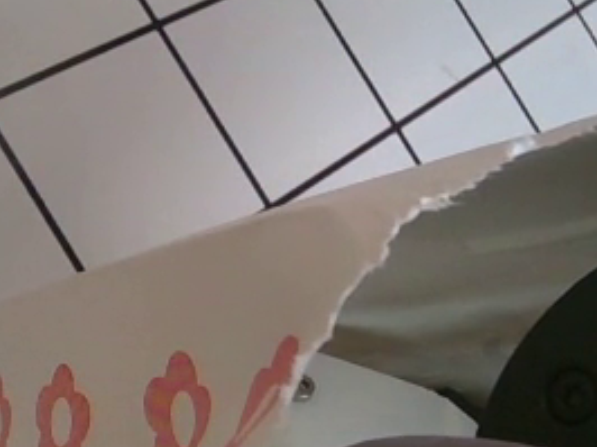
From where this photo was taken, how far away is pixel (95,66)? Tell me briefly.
Looking through the camera, pixel (95,66) is about 38.2 cm away.
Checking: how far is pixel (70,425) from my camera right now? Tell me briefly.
From the viewpoint of this photo, pixel (70,425) is 11.7 cm away.
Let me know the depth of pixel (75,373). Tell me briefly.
The distance between the lens and pixel (75,373) is 12.3 cm.
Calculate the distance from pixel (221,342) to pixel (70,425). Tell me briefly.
Measured in 3D, the distance from pixel (221,342) to pixel (70,425) is 3.2 cm.
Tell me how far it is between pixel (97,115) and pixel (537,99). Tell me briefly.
The actual distance between pixel (97,115) and pixel (537,99) is close to 29.0 cm.
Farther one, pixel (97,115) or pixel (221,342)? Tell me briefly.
Measured from the camera, the farther of pixel (97,115) and pixel (221,342) is pixel (97,115).
